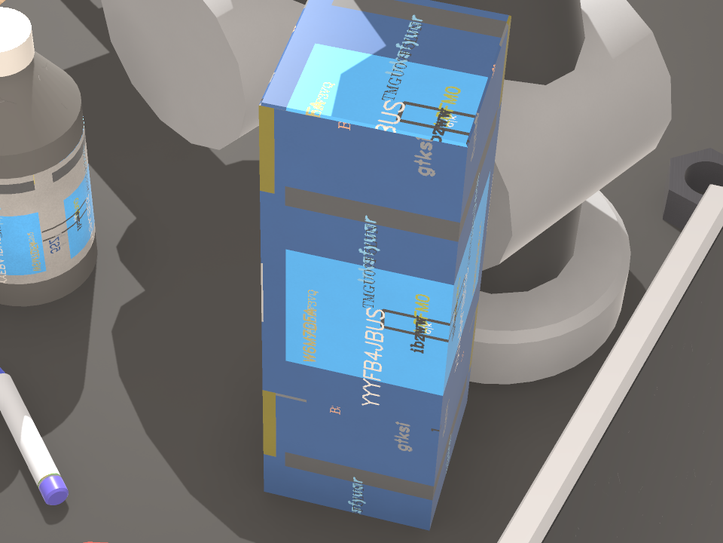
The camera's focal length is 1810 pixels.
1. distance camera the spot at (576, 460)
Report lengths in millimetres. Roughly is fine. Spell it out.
five hundred eighteen millimetres
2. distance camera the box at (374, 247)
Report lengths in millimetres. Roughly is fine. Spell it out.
six hundred thirty-nine millimetres
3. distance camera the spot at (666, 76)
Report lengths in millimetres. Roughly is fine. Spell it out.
seven hundred fifty-nine millimetres
